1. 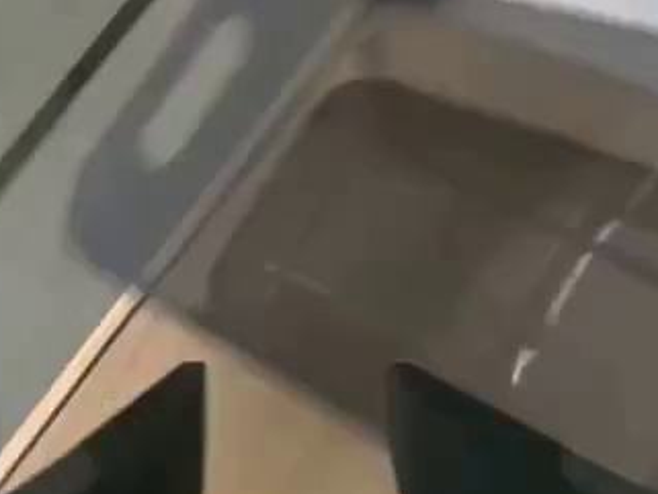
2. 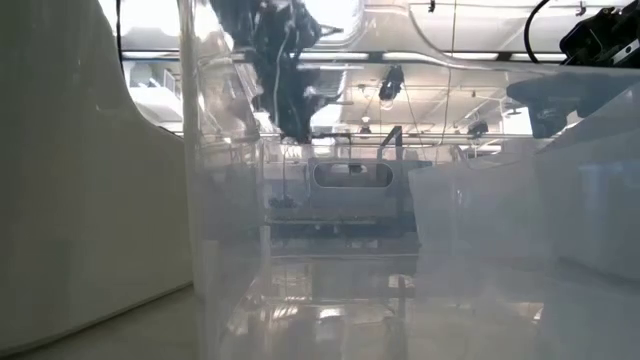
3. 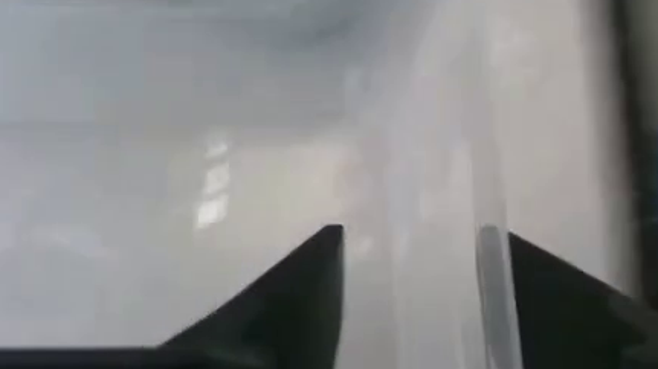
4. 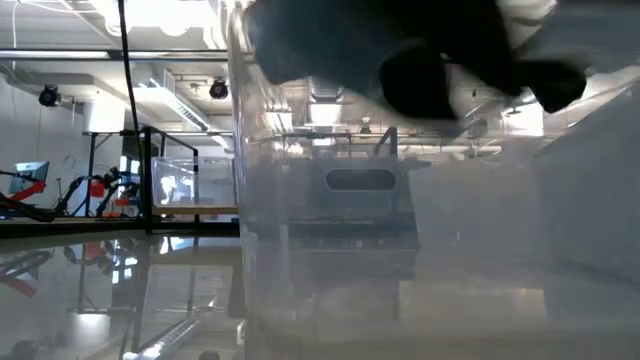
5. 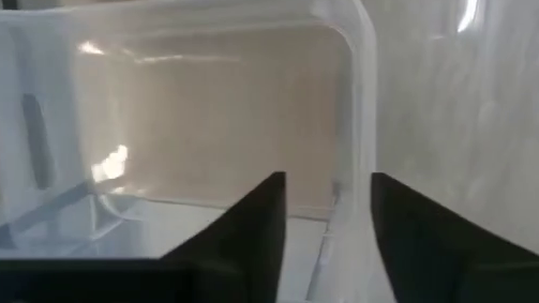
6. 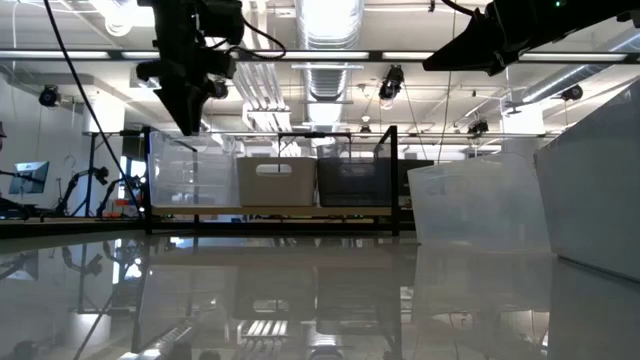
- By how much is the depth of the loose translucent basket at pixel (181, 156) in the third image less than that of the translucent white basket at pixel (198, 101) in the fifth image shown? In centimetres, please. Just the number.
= 10.7
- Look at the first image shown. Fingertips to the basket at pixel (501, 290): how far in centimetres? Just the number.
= 17.5
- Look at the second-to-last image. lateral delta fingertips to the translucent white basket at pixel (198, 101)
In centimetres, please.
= left: 9.1
